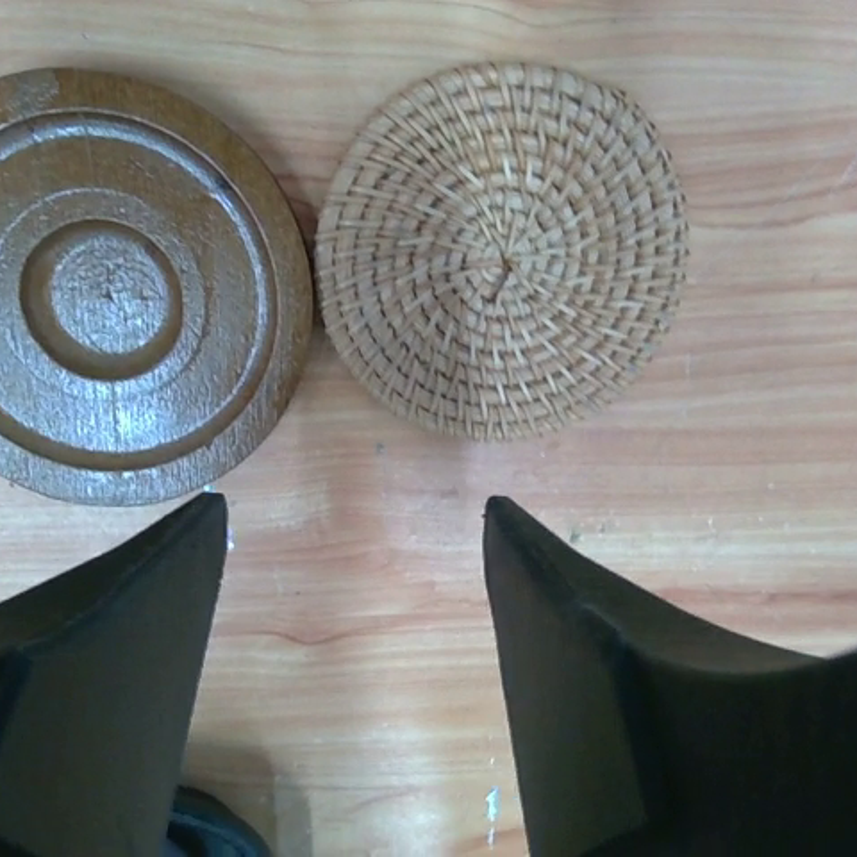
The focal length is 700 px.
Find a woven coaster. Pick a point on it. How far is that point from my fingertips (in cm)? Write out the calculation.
Where the fingertips would meet: pixel (352, 515), depth ≈ 14.9 cm
Woven coaster: pixel (500, 241), depth ≈ 18.1 cm
Forward = object depth − fingertip depth = 18.1 − 14.9 = 3.2 cm
Right of the fingertips ≈ 3.7 cm
Down from the fingertips ≈ -6.7 cm
Distance = √(forward² + right² + down²) = √(3.2² + 3.7² + (-6.7)²) = 8.3 cm
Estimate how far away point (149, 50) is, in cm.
16.8
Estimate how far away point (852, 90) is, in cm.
17.9
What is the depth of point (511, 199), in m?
0.18
